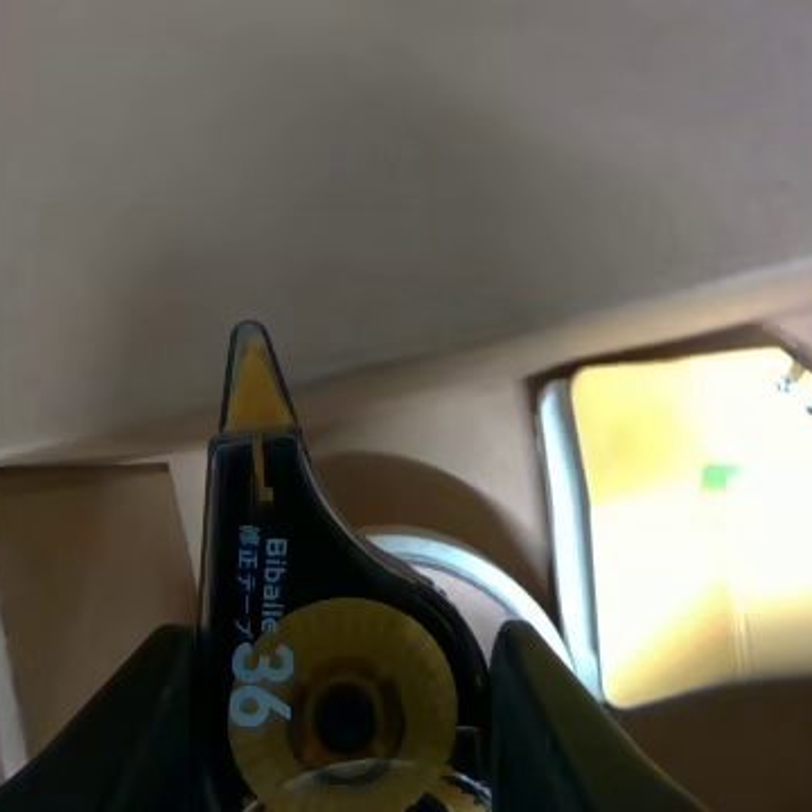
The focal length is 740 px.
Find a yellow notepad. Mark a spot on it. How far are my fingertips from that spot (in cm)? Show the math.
Where the fingertips would meet: pixel (327, 666), depth ≈ 9.5 cm
Yellow notepad: pixel (743, 533), depth ≈ 17.7 cm
Ahead = object depth − fingertip depth = 17.7 − 9.5 = 8.2 cm
Right of the fingertips ≈ 10.0 cm
Down from the fingertips ≈ -0.3 cm
Straight-line distance = √(ahead² + right² + down²) = √(8.2² + 10.0² + (-0.3)²) = 12.9 cm
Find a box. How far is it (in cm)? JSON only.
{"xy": [30, 188], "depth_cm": 11.7}
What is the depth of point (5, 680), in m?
0.11
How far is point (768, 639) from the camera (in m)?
0.18
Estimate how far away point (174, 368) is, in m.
0.11
